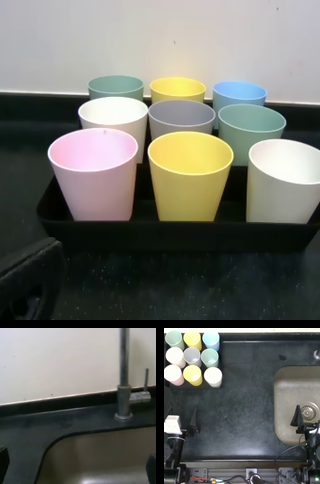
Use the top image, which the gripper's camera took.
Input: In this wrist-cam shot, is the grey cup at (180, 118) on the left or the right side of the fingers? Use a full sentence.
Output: Compared with the jaws, the grey cup at (180, 118) is off to the left.
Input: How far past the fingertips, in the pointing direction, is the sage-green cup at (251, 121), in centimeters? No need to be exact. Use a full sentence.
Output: Moving straight along its axis, the tool tip reaches the level of the sage-green cup at (251, 121) after 29 centimeters.
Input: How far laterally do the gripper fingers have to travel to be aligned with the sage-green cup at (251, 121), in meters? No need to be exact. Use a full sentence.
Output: Measured sideways from the fingers, the position of the sage-green cup at (251, 121) is 0.05 meters right.
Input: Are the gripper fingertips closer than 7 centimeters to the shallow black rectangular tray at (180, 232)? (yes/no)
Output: no
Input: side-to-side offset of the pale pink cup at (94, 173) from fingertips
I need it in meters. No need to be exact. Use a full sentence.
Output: Measured sideways from the fingers, the position of the pale pink cup at (94, 173) is 0.09 meters left.
